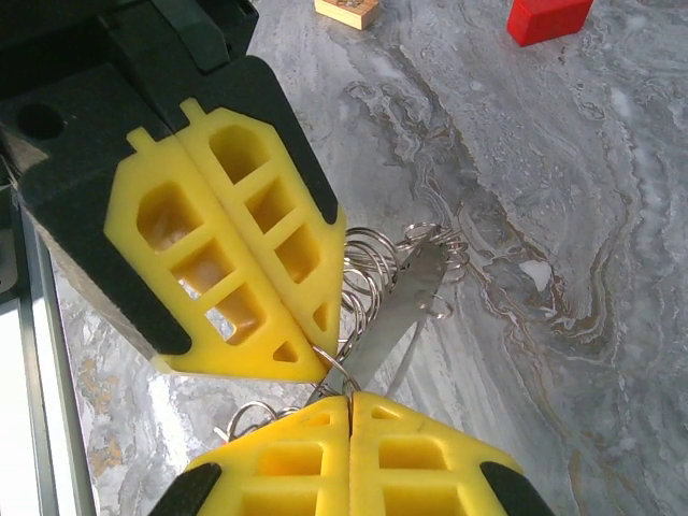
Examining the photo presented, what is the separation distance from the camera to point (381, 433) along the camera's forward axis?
0.073 metres

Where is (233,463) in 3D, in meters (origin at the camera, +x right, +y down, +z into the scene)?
(-0.017, 0.032, 0.064)

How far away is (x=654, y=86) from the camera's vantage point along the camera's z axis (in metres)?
0.341

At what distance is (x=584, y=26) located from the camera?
38.4 cm

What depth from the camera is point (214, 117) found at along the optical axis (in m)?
0.079

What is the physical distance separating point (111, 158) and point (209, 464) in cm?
5.1

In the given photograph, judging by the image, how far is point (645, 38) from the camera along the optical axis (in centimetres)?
37.0

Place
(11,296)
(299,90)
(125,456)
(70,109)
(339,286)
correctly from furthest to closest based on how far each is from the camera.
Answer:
(299,90) > (11,296) > (125,456) > (339,286) > (70,109)

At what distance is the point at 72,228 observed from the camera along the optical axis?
64 mm

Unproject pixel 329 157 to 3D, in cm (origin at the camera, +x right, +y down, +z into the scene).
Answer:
(-1.3, -7.9, 33.1)

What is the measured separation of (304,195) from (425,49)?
35.2 cm

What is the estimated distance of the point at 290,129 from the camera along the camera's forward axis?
90mm

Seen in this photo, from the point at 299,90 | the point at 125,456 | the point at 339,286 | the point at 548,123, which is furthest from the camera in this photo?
the point at 299,90

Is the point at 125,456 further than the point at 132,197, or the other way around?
the point at 125,456

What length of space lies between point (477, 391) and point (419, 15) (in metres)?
0.359

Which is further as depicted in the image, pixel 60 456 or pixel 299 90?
pixel 299 90

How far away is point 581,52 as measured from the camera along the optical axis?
36.8cm

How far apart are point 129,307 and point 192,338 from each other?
1.2cm

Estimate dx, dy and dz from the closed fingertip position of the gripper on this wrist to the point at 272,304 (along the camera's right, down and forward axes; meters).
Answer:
(-0.016, -0.026, -0.006)

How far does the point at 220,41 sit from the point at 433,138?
27.4cm

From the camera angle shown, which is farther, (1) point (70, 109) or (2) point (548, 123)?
(2) point (548, 123)

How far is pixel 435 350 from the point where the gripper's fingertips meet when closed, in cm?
16.7

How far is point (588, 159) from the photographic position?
1.019 feet

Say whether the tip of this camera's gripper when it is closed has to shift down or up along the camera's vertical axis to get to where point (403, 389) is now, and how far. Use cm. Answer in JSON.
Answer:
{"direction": "down", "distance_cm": 4.0}

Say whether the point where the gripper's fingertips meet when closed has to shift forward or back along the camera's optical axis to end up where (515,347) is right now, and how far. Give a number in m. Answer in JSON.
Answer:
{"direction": "forward", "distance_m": 0.155}

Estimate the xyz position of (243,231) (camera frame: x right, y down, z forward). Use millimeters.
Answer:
(-20, -5, 82)

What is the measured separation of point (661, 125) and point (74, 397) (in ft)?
1.497
